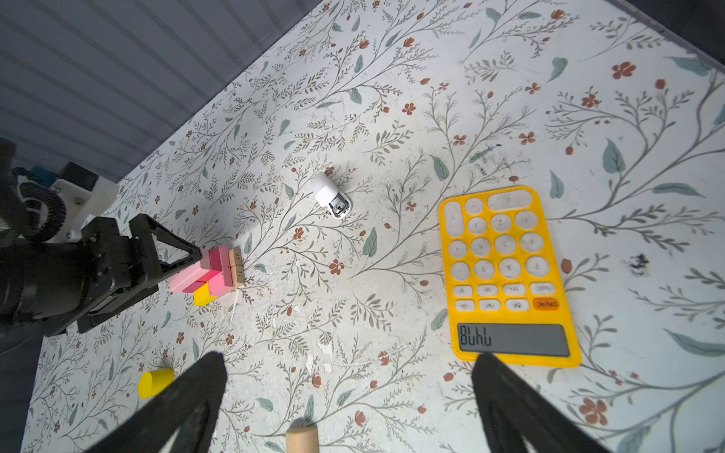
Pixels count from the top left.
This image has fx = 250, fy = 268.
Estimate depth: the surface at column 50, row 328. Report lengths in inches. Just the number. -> 9.0
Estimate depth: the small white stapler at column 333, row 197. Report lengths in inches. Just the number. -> 11.3
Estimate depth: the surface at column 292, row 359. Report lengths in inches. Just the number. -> 11.6
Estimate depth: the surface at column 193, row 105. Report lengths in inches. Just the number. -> 23.3
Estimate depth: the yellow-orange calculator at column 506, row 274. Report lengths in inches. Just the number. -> 8.5
